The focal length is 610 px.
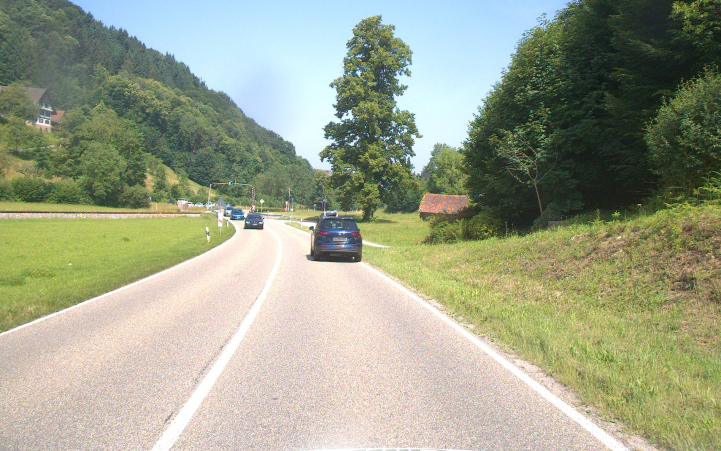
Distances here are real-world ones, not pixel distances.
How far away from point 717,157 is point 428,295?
7.70m

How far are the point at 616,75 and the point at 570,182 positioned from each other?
5.34m

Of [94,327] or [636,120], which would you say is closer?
[94,327]

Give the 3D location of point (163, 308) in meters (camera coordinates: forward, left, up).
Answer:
(10.54, 3.37, -1.35)

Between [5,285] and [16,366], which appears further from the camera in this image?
[5,285]

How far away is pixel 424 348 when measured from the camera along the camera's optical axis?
7464 millimetres

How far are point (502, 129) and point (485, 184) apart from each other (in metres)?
3.85

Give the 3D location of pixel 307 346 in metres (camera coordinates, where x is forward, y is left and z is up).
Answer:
(7.59, 0.66, -1.42)

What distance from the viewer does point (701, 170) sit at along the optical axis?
15962 mm

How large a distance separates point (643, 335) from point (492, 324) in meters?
2.40

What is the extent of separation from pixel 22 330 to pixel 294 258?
15.9 m

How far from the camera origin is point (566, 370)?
6.56 m

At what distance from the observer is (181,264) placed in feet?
65.6

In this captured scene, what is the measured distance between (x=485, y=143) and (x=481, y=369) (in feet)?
78.6

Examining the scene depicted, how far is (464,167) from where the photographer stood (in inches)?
1188

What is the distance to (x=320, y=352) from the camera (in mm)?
7187

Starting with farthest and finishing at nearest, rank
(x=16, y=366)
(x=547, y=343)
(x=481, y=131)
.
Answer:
(x=481, y=131) → (x=547, y=343) → (x=16, y=366)

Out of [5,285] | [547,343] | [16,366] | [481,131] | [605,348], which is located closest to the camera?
[16,366]

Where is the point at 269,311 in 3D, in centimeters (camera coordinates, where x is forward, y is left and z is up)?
(1039, 154, -139)

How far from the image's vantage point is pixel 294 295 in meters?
12.7

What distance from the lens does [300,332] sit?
8472 mm

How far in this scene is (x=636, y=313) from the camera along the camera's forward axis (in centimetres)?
846

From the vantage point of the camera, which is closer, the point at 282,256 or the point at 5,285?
the point at 5,285
